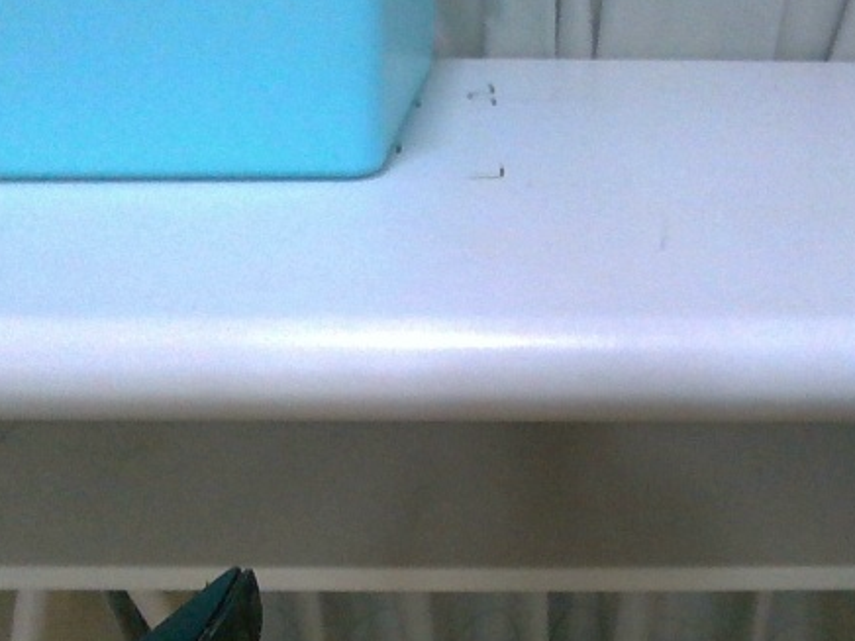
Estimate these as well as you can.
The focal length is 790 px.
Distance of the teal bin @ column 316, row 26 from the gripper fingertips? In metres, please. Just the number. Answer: 0.250
